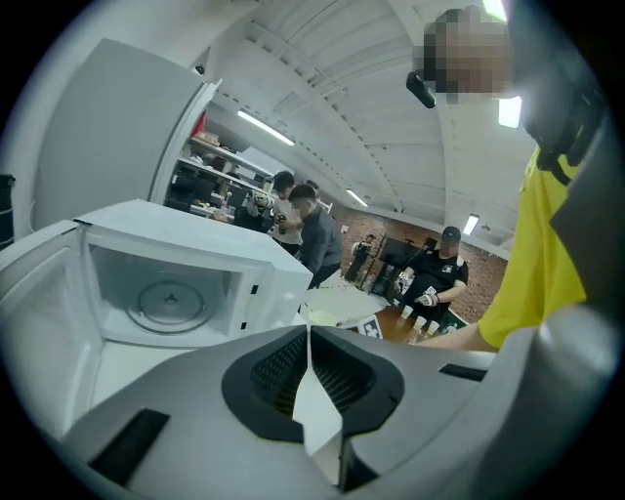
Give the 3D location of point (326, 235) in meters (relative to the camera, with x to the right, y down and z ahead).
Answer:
(0.109, -0.111, 1.086)

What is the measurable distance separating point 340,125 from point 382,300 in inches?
161.06

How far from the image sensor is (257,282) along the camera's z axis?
0.941 ft

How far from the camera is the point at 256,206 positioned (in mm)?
1563

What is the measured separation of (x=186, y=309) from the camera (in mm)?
301

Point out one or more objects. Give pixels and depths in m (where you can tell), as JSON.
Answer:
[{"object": "yellow sleeve", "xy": [531, 264]}, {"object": "microwave", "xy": [185, 234], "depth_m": 0.220}, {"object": "pale cup", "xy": [323, 316]}, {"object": "turntable", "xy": [171, 300]}]

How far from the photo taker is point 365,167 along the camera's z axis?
2.968 m

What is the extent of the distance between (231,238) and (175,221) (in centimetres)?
13.8

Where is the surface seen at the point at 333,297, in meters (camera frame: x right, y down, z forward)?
(0.426, 0.927, 2.827)

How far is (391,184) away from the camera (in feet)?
10.481

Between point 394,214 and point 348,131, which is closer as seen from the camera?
point 348,131

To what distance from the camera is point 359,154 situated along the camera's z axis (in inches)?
93.33

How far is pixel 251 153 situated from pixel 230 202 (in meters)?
2.237

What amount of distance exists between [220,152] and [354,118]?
2.401m

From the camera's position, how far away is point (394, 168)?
2.518 meters

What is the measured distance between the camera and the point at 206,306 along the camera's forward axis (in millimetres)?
350

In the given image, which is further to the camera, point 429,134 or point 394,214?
point 394,214
